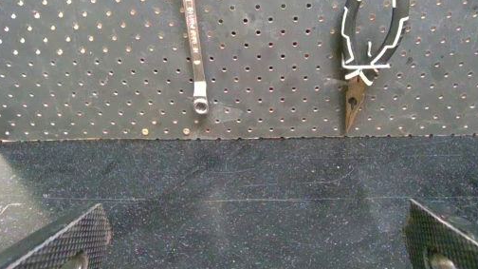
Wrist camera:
Q: Determine how far the end effector tips are from the pegboard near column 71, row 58.
A: 12.9 inches in a straight line.
